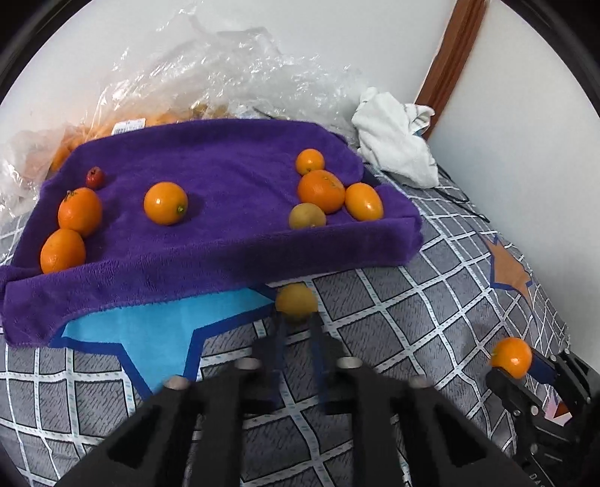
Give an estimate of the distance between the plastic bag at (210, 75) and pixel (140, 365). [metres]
About 0.383 metres

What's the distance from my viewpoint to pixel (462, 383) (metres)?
About 0.123 metres

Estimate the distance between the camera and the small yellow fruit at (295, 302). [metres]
About 0.126 metres

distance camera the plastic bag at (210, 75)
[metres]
About 0.254 metres

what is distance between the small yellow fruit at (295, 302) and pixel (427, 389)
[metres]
About 0.082 metres

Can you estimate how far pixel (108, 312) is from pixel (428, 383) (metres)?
About 0.172 metres

